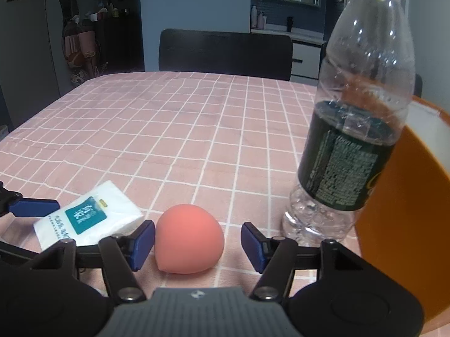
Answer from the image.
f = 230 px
If this image were split down the middle into two tiles, which tile would lack the pack, left or right?
(A) left
(B) right
-> (B)
If the arm must stay on the far side of the pink egg-shaped sponge from the pack, which side of the pink egg-shaped sponge should it be on, right or left?
(A) right
(B) left
-> (A)
